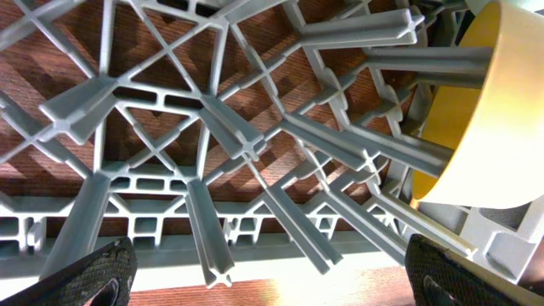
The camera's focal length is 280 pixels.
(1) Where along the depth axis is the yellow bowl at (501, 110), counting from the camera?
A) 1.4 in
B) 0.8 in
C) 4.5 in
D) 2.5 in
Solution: C)
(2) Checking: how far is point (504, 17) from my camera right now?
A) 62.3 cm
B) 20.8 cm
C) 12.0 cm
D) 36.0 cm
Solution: C)
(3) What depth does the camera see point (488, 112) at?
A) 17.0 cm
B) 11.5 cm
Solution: B)
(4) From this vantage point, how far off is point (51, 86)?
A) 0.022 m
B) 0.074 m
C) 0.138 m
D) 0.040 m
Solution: C)
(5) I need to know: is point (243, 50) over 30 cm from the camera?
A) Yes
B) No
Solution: B)
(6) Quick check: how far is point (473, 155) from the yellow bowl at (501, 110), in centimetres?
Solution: 2.1 cm
